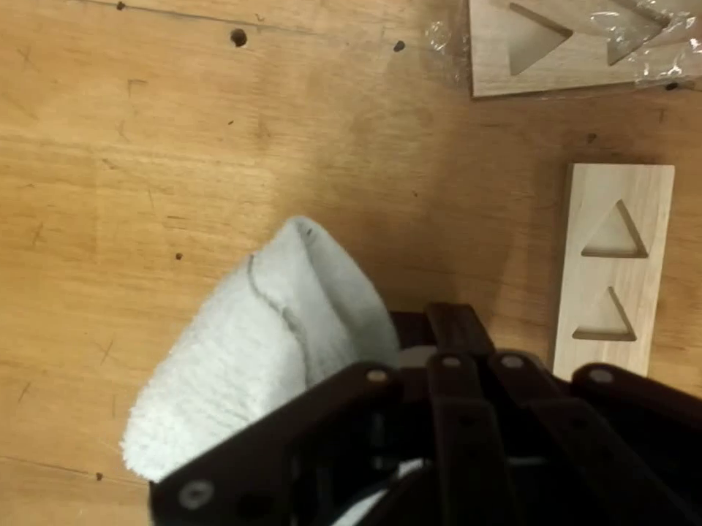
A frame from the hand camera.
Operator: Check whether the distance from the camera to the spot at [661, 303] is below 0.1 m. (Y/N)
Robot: N
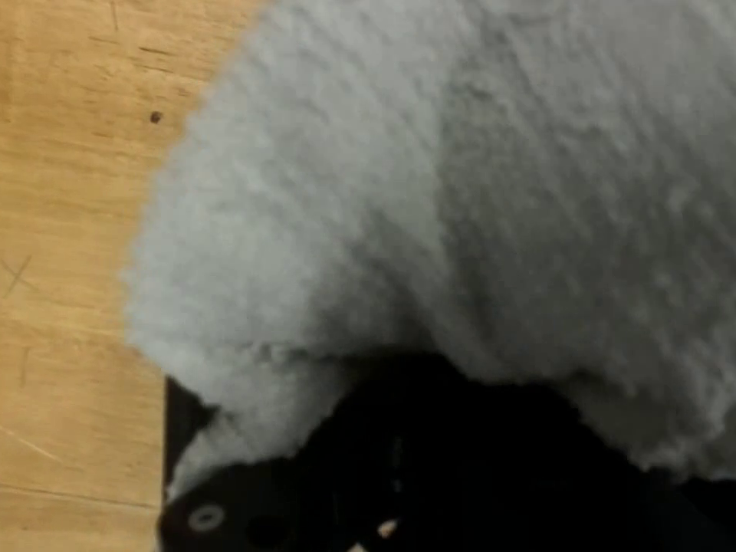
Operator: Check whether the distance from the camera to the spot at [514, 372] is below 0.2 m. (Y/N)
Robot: Y
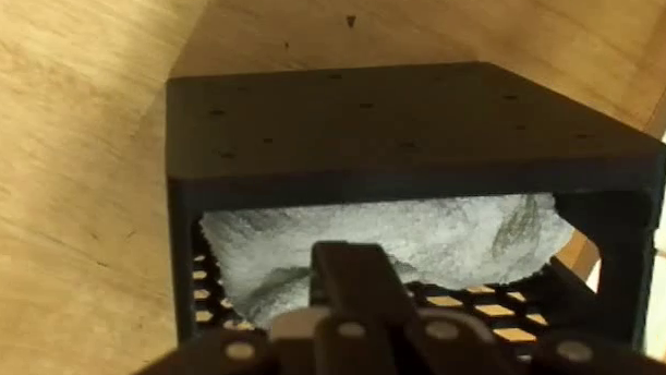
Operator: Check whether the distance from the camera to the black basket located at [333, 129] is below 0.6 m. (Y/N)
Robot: Y
